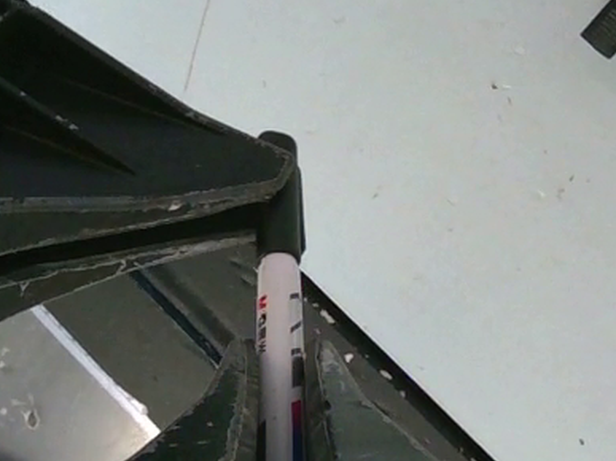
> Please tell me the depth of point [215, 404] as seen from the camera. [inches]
4.0 inches
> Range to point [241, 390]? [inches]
4.2 inches
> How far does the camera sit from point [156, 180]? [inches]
6.3 inches
